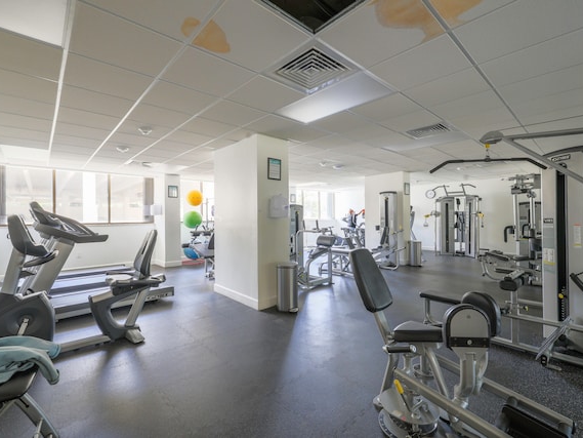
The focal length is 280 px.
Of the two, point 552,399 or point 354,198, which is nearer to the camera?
point 552,399

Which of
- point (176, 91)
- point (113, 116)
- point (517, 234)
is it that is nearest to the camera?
point (176, 91)

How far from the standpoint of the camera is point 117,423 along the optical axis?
180cm

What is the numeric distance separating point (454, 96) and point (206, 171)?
18.5 ft

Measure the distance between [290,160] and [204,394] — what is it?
15.3 ft

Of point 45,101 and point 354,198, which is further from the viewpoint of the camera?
point 354,198

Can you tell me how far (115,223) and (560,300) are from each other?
8.58 m

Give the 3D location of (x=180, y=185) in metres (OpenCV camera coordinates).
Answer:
(-3.34, -1.02, 8.25)

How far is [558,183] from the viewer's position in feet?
9.99

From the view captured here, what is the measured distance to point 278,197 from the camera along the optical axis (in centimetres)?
419

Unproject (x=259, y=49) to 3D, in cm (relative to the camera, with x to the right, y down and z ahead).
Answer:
(-23, -122, 200)

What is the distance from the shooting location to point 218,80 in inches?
95.2

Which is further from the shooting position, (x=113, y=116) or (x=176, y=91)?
(x=113, y=116)

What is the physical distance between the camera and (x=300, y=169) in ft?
23.0

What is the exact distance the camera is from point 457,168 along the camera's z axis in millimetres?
6942

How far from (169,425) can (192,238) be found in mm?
6703

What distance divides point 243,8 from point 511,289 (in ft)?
11.0

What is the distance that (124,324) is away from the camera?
3092 mm

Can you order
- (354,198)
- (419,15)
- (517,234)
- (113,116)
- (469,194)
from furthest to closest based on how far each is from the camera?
(354,198)
(469,194)
(517,234)
(113,116)
(419,15)

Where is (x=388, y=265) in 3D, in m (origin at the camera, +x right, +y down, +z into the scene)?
(2.51, 1.19, 7.31)

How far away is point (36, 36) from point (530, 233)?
722 centimetres

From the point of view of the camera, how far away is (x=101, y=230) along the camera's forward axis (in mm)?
6903

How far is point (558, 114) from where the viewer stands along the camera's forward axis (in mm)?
3310
